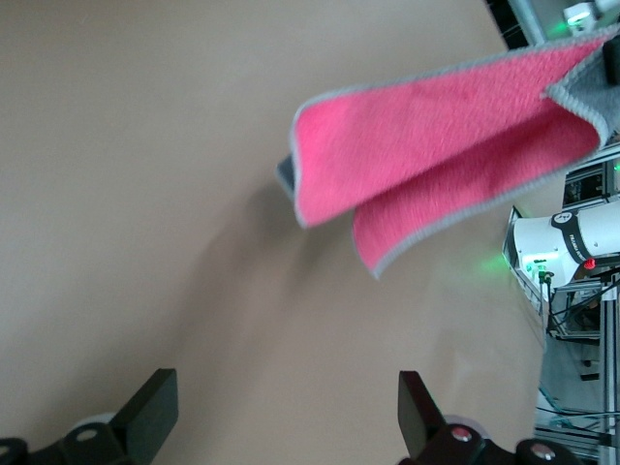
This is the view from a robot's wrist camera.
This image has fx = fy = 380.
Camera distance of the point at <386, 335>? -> 57 centimeters
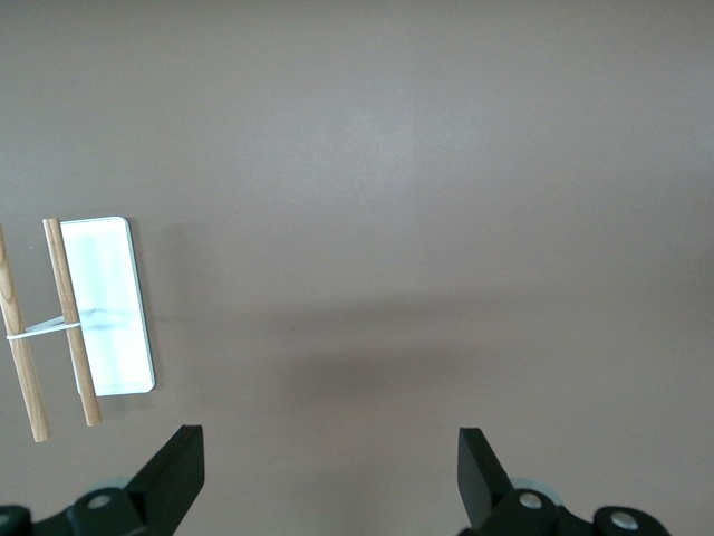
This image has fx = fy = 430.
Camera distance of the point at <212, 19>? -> 52 centimeters
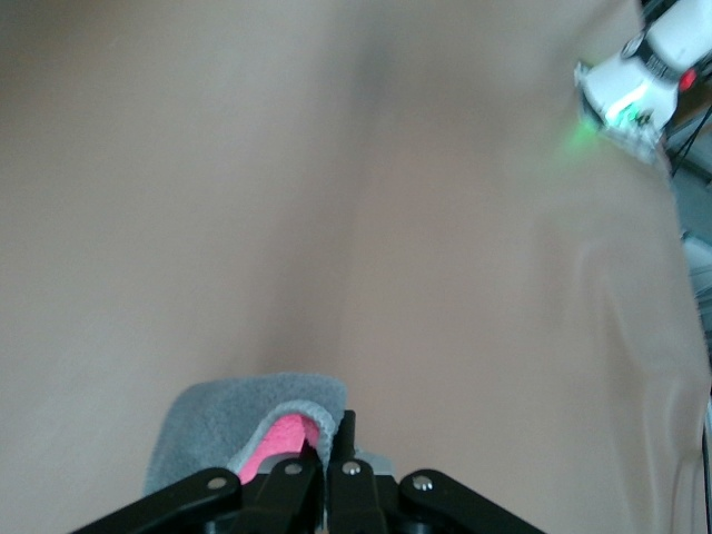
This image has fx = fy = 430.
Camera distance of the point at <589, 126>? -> 92 centimeters
